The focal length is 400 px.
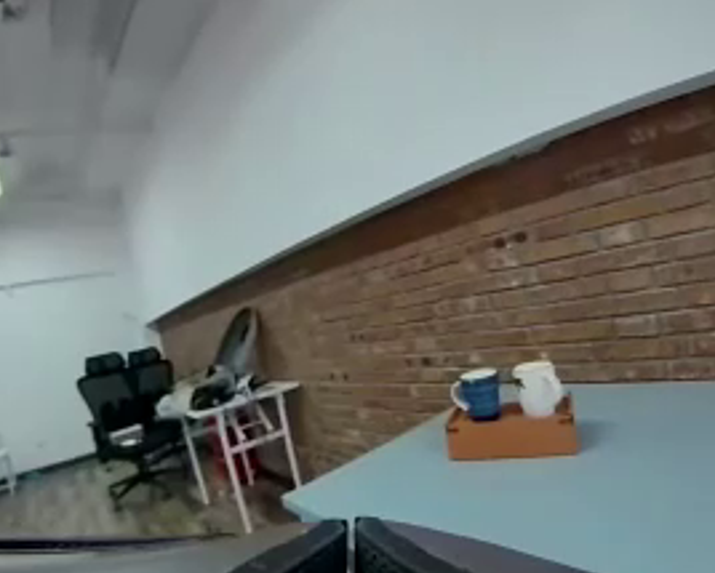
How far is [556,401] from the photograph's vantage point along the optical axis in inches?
26.52

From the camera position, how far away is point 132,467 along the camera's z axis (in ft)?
10.90

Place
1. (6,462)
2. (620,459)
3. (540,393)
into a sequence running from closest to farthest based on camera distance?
(620,459) < (540,393) < (6,462)

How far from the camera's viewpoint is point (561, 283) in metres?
1.05

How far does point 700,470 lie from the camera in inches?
17.84

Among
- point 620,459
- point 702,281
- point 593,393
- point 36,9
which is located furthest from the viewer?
point 36,9

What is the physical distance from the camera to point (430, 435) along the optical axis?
2.982ft

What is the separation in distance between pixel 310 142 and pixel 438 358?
3.224ft

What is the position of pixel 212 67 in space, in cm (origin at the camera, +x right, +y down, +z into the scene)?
(-86.2, -133.5, 223.0)

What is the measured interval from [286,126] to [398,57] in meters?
0.66

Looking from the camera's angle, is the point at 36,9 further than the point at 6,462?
No

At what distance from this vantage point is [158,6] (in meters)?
2.09

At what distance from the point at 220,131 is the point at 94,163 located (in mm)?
2415

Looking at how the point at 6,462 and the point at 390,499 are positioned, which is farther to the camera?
the point at 6,462

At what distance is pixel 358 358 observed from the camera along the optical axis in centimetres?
173.5

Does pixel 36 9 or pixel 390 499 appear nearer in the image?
pixel 390 499

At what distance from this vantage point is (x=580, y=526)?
1.410ft

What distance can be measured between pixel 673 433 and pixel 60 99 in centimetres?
388.5

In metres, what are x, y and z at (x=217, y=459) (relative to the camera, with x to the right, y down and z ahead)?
(-1.063, 1.303, 2.778)

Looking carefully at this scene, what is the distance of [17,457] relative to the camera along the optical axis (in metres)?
3.23

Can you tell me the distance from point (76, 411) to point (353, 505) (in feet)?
14.53

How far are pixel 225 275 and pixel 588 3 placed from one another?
216.1 cm

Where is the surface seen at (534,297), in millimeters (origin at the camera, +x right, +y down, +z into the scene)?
(512, 25, 1116)
